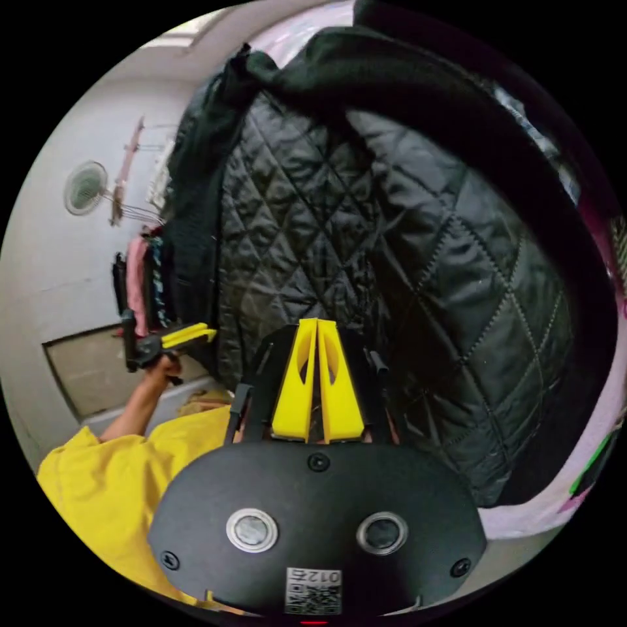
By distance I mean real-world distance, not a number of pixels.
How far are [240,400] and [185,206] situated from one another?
1.788 ft

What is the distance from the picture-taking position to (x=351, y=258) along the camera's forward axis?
0.17 meters

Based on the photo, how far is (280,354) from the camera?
88 mm

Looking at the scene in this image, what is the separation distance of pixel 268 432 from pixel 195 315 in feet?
1.70

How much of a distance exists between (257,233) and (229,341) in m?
0.23

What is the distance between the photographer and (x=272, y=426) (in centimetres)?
5.9

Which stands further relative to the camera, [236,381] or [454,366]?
[236,381]

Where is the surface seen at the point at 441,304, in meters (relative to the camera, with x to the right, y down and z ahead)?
(0.088, -0.011, 0.110)

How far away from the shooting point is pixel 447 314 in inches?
4.22

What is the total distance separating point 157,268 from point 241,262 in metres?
0.66

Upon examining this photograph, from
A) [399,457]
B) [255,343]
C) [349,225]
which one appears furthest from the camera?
[255,343]

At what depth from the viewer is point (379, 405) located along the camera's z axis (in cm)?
6.6

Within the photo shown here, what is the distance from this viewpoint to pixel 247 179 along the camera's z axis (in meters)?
0.20

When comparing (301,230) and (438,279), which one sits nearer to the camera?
(438,279)

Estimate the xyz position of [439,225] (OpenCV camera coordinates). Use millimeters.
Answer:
(82, -62, 94)

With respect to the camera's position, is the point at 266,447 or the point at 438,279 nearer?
the point at 266,447

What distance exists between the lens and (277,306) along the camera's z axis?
0.23m

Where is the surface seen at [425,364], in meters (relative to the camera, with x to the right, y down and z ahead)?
(0.090, 0.036, 0.132)

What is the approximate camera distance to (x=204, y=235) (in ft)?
1.10

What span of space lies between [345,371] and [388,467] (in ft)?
0.15

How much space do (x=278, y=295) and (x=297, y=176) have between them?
0.471 feet

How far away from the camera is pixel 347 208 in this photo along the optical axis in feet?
0.50

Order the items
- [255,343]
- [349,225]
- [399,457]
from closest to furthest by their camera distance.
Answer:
[399,457]
[349,225]
[255,343]
